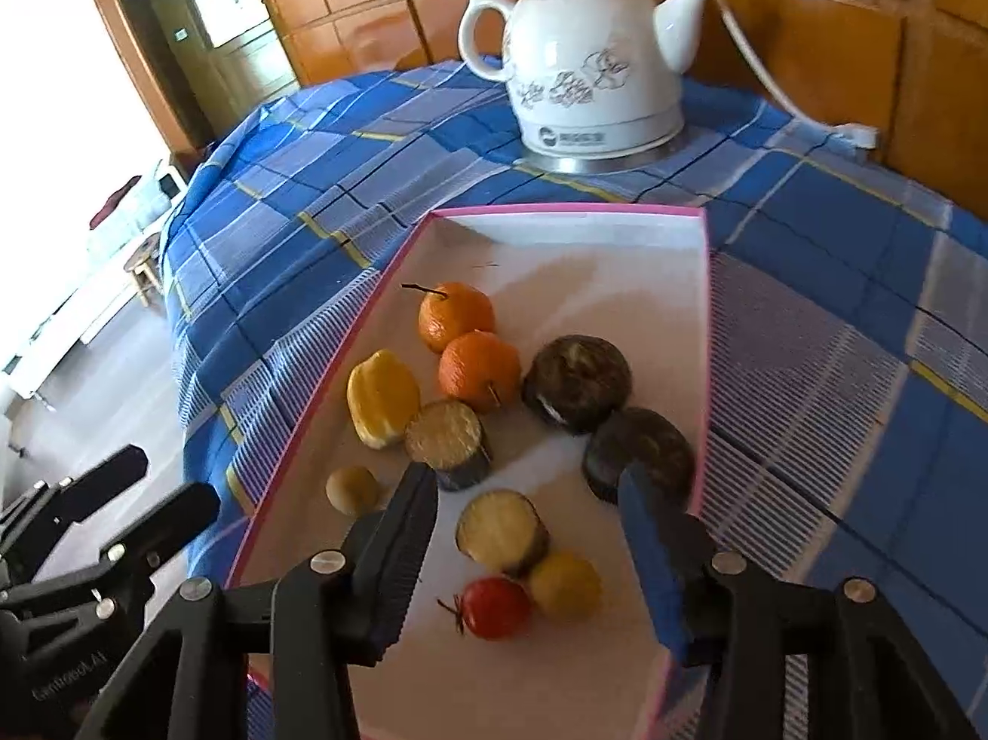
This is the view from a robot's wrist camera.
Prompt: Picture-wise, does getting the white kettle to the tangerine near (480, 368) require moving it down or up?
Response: Down

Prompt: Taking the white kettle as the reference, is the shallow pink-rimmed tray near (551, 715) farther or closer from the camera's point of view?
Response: Closer

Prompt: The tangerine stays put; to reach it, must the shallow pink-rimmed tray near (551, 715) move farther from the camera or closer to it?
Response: Farther

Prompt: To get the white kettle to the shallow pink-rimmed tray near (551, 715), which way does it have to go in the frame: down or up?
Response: Down

